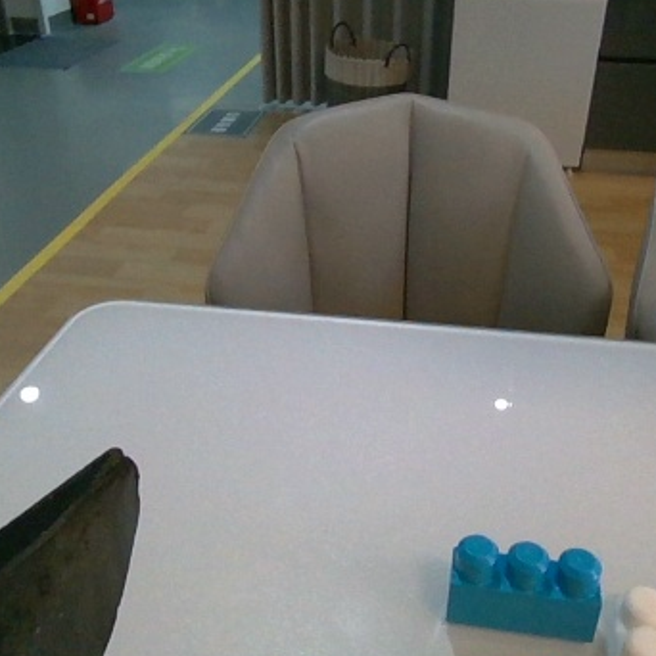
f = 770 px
length estimate for the blue brick at x=520, y=589 ... 9.2 cm.
the blue brick at x=520, y=589 z distance from camera ... 47.5 cm.
